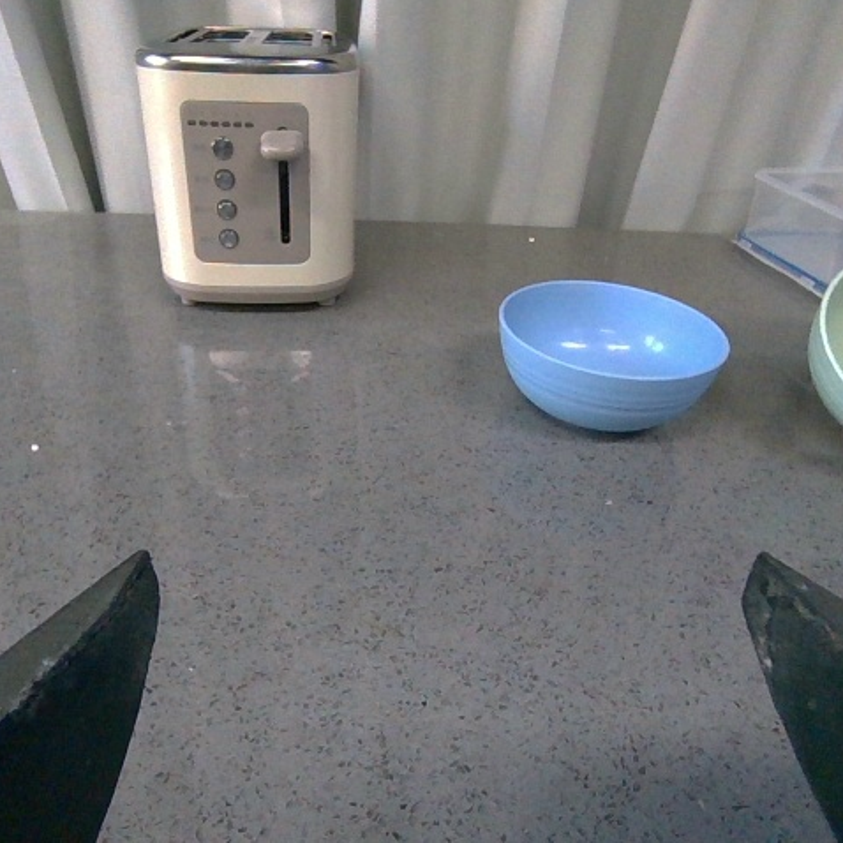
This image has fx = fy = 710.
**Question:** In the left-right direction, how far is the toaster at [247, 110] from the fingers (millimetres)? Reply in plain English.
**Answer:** Measured sideways from the fingers, the position of the toaster at [247, 110] is 94 mm to the left.

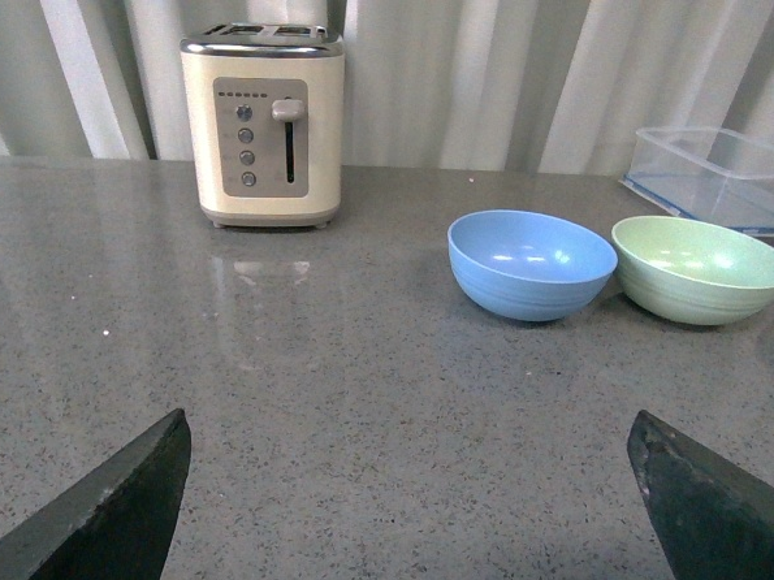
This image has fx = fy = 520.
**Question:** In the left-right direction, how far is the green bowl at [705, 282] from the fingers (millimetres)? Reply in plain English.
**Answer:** Measured sideways from the fingers, the position of the green bowl at [705, 282] is 248 mm to the right.

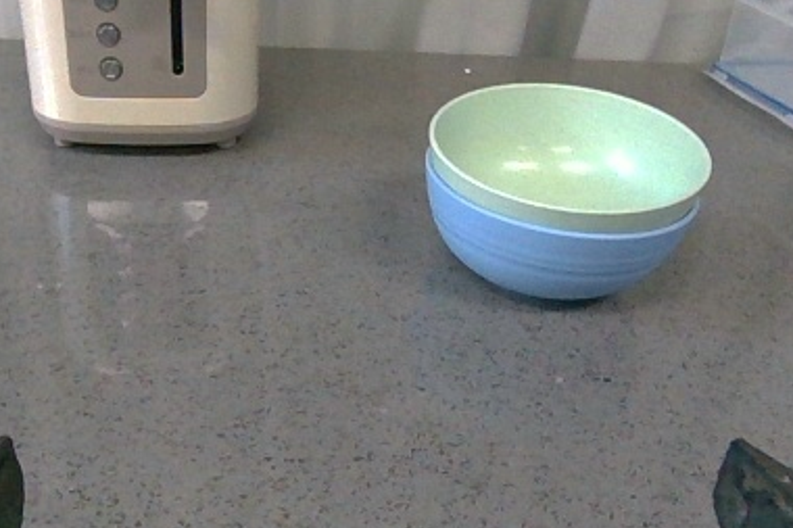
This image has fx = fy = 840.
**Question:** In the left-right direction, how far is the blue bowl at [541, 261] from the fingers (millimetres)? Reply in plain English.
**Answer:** Measured sideways from the fingers, the position of the blue bowl at [541, 261] is 111 mm to the right.

